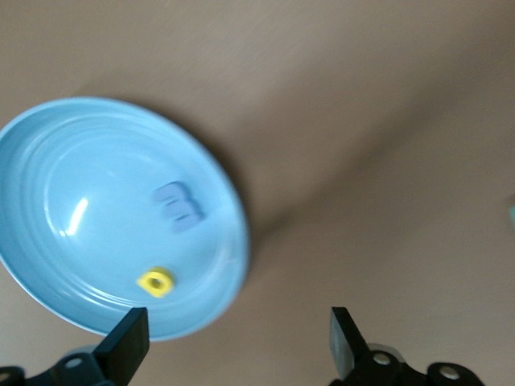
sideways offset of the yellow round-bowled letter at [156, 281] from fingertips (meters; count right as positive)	-0.077
